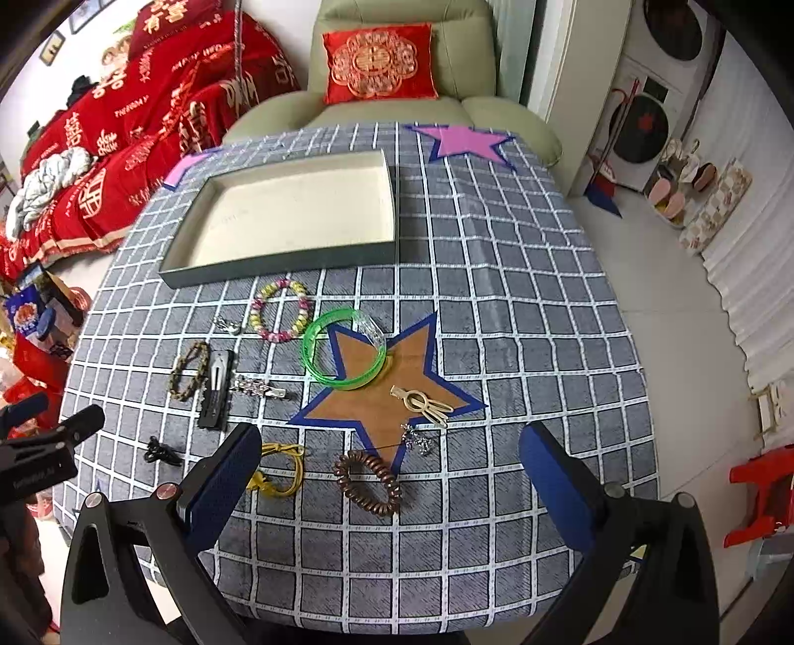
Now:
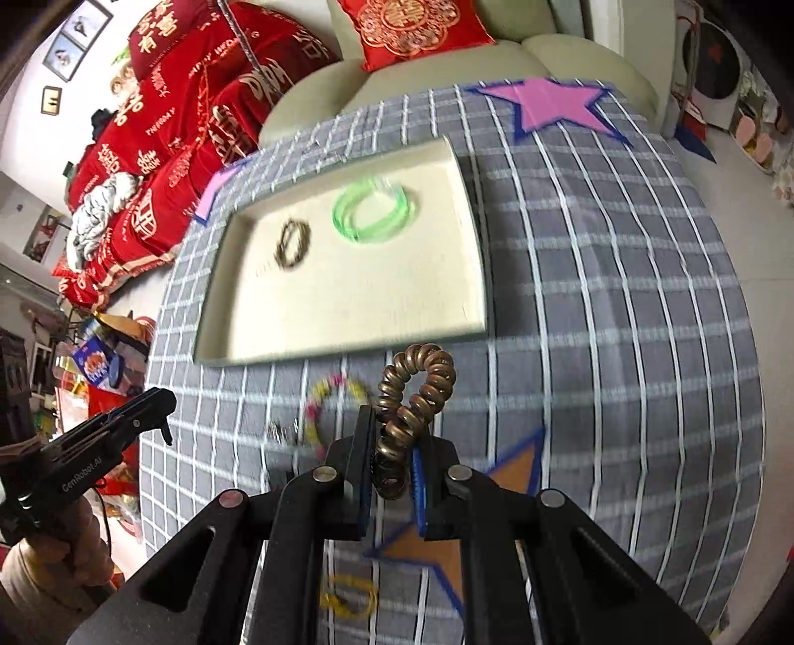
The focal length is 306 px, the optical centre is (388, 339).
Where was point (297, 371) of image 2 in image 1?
[248, 282]
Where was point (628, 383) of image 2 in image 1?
[496, 292]
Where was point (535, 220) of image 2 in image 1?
[433, 204]
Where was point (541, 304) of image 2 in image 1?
[432, 245]
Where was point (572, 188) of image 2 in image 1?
[463, 189]
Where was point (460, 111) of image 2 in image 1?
[395, 139]
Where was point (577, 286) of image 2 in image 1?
[458, 238]
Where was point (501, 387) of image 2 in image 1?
[403, 287]
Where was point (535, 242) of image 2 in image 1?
[431, 215]
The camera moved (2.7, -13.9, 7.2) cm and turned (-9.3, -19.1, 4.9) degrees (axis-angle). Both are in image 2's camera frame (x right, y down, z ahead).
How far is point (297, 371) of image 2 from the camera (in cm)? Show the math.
In image 1: (248, 282)
Lens distortion: too large to triangulate
Estimated depth ~ 26.5 cm
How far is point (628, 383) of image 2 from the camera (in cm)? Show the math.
In image 1: (496, 292)
Lens distortion: too large to triangulate
Estimated depth ~ 16.8 cm
